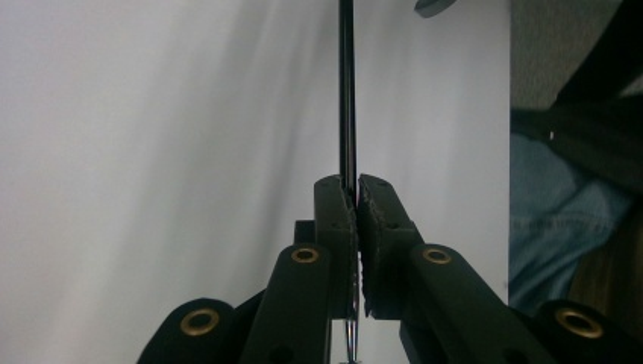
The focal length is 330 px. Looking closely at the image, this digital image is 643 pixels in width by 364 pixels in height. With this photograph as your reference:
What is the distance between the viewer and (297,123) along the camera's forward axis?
213 mm

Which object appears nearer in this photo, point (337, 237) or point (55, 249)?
point (337, 237)

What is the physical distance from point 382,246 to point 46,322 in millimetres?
200

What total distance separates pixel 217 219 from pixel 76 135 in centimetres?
11.0

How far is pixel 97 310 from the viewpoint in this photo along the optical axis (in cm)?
17.8

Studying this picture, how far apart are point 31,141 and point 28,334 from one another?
0.378 ft

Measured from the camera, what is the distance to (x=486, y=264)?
18.9cm

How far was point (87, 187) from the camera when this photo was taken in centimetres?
19.9

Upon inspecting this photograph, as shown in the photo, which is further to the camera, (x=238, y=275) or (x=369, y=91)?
(x=369, y=91)

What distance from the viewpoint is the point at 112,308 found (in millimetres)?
179

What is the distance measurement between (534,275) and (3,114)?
420 millimetres

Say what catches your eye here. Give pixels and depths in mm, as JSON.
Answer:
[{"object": "stick", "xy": [346, 91], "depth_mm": 108}, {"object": "table", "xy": [153, 152], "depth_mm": 206}]

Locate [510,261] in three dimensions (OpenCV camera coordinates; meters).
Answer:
(0.169, 0.071, 0.294)

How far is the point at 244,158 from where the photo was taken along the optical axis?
0.674ft

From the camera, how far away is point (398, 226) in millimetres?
76

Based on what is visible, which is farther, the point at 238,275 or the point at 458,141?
the point at 458,141

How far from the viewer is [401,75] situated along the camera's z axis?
224mm

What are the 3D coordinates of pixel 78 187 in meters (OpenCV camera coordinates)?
(-0.148, 0.003, 0.199)
